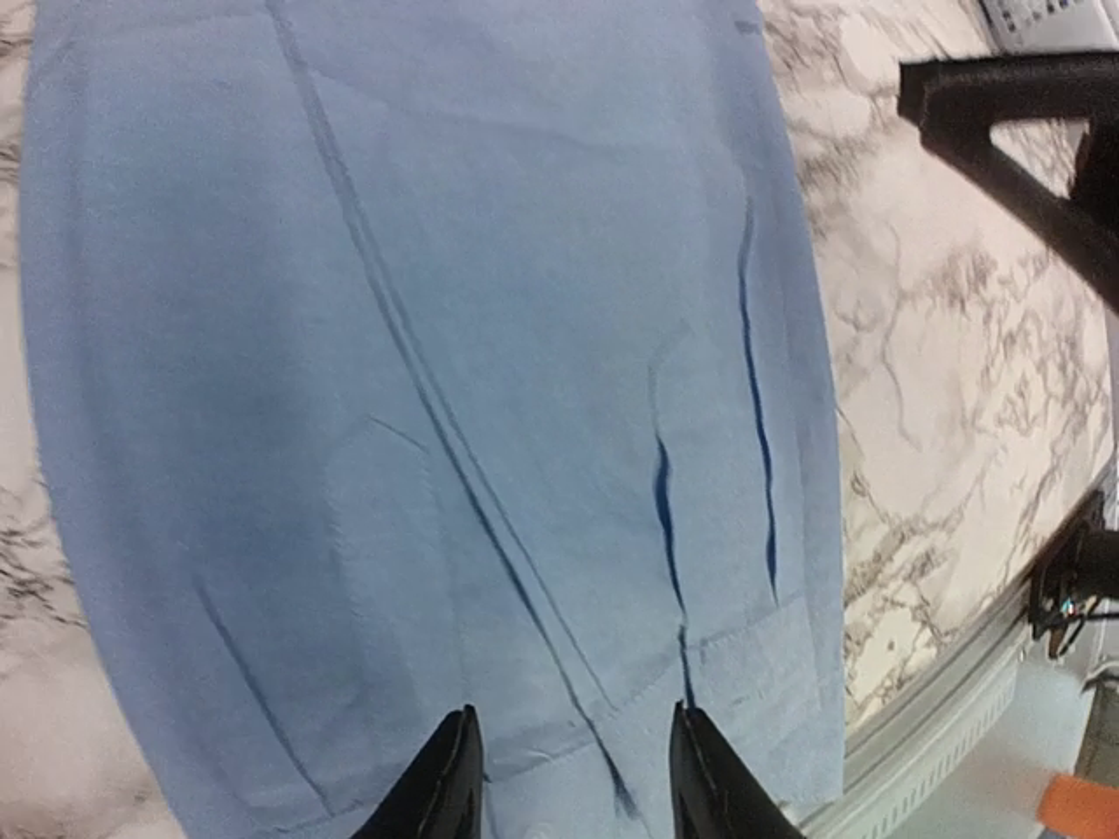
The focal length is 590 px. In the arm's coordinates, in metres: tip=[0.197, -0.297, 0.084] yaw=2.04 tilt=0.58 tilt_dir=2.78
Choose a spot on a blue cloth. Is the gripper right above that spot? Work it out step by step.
Blue cloth: pixel (429, 348)
Where the gripper would land: (458, 605)
Error right in the image ≈ -0.005 m
Error up in the image ≈ 0.073 m
Image right, in the arm's axes = (cos(yaw), sin(yaw)) = (cos(2.04), sin(2.04)) = (-0.452, 0.892)
Image up, in the arm's axes = (-sin(yaw), cos(yaw)) = (-0.892, -0.452)
Move = error right × image right + error up × image up = -0.005 × (-0.452, 0.892) + 0.073 × (-0.892, -0.452) = (-0.063, -0.037) m
Goal = tip + move = (0.197, -0.297) + (-0.063, -0.037) = (0.134, -0.334) m
Distance to move = √((-0.063)² + (-0.037)²) = 0.073 m
Lined up (within 0.02 m)? 0.073 ≥ 0.02, so no
